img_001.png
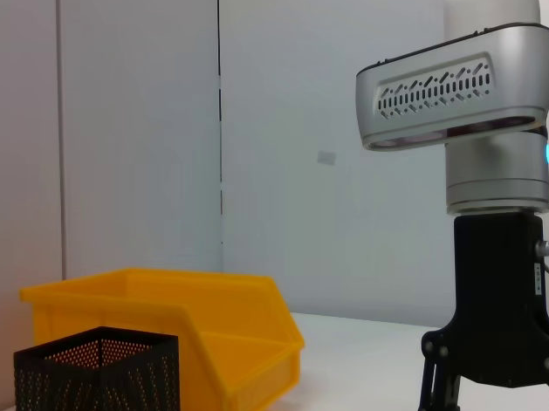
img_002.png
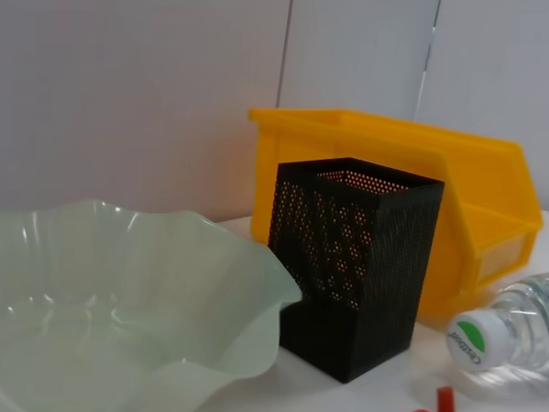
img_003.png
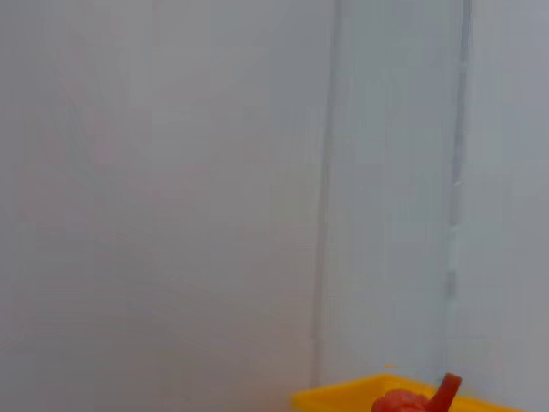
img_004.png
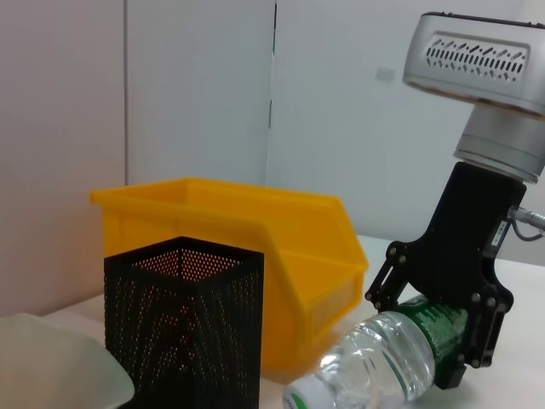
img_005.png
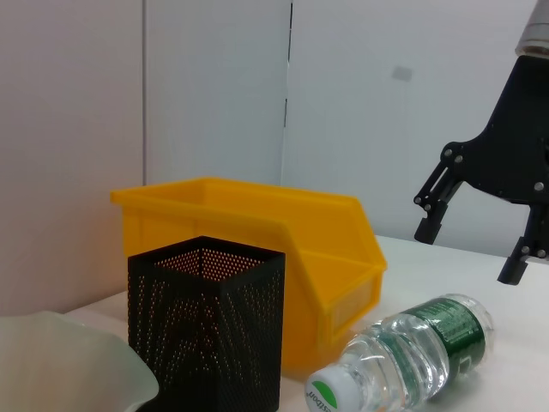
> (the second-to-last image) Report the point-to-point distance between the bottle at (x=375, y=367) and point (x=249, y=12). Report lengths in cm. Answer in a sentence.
The real-world distance between the bottle at (x=375, y=367) and point (x=249, y=12) is approximately 63.4 centimetres.
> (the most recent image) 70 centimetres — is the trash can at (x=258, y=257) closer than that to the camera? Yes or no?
yes
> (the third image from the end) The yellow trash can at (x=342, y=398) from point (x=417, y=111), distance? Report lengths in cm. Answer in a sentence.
The vector from the yellow trash can at (x=342, y=398) to point (x=417, y=111) has a length of 41.1 centimetres.
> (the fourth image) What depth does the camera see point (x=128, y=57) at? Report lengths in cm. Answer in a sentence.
Along the camera's viewing axis, point (x=128, y=57) is 55.0 centimetres out.
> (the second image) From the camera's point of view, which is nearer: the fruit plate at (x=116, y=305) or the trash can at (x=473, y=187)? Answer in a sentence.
Between the fruit plate at (x=116, y=305) and the trash can at (x=473, y=187), the lens is nearest to the fruit plate.
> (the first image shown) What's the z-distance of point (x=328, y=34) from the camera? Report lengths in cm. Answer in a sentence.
Point (x=328, y=34) appears at a camera distance of 87.0 centimetres.
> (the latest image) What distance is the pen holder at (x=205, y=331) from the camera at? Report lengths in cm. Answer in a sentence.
The range from the camera to the pen holder at (x=205, y=331) is 28.8 centimetres.
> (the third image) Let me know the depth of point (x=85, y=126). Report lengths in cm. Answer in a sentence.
The range from the camera to point (x=85, y=126) is 34.8 centimetres.
